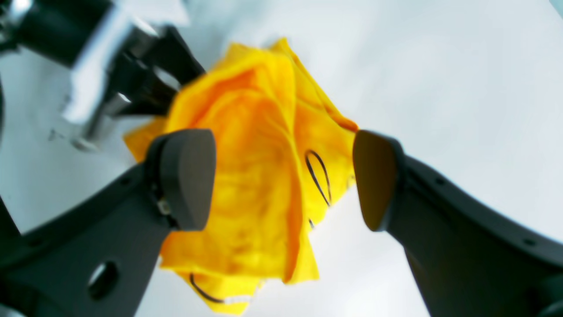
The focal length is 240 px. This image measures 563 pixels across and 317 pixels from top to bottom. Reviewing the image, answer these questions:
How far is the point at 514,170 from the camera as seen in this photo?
267 mm

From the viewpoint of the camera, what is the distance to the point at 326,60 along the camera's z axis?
10.80 inches

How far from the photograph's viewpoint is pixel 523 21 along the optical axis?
291mm

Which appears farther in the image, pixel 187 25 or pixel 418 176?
pixel 187 25

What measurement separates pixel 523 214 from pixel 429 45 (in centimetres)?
21.7

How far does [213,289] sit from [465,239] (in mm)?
205

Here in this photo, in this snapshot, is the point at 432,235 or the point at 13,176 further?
the point at 13,176

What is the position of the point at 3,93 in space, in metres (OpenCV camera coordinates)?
(-0.311, -0.073, 0.263)

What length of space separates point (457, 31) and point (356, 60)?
0.432 feet

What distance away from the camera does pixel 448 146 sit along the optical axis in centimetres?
26.7

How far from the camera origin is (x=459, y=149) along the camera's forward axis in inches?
10.52

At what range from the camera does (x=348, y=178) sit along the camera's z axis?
218 mm

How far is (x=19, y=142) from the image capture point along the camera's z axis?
10.15 inches

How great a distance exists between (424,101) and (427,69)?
0.129ft

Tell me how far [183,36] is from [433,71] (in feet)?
0.95

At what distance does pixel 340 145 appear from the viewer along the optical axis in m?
0.21

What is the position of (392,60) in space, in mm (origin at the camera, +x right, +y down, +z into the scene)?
(127, -113, 277)

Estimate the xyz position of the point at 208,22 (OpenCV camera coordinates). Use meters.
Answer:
(-0.085, -0.157, 0.276)

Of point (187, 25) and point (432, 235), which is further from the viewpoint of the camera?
point (187, 25)

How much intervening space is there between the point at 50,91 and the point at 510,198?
0.53 m

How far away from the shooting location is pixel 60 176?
255 millimetres
